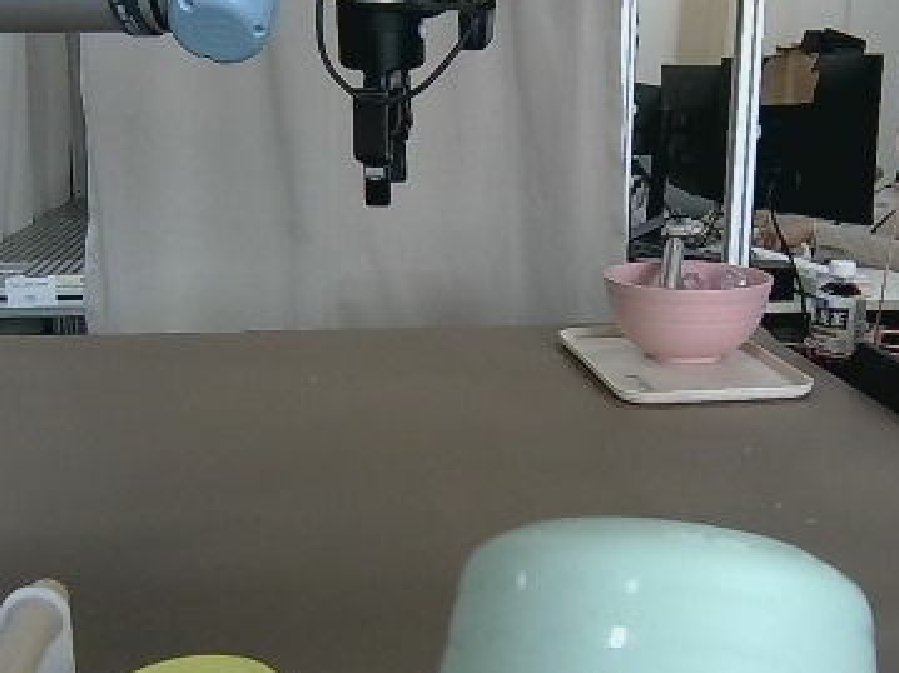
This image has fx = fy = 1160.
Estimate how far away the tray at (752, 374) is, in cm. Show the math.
Actual size ≈ 25.6 cm
Edges: (578, 358), (810, 387)
Apparent size = √((810 - 578)² + (387 - 358)²) = 234 px
Depth = focal length · actual size / apparent size = 1160 · 25.6 / 234 = 126.9 cm
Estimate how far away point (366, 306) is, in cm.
206.5
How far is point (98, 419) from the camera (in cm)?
109.6
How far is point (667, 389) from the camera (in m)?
1.216
